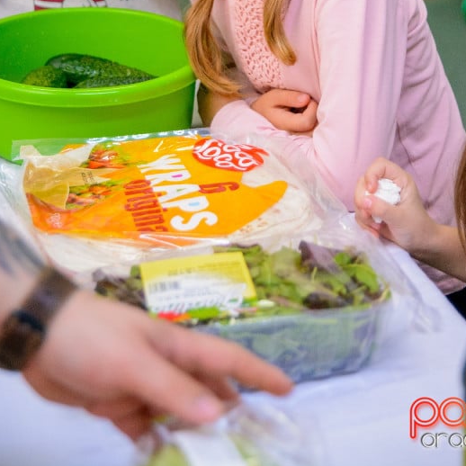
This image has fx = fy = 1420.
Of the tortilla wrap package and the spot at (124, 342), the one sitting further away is the tortilla wrap package.
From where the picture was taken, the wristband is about 35 inches away.
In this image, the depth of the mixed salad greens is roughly 40 inches.
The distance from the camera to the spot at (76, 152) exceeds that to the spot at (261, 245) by 7 inches.
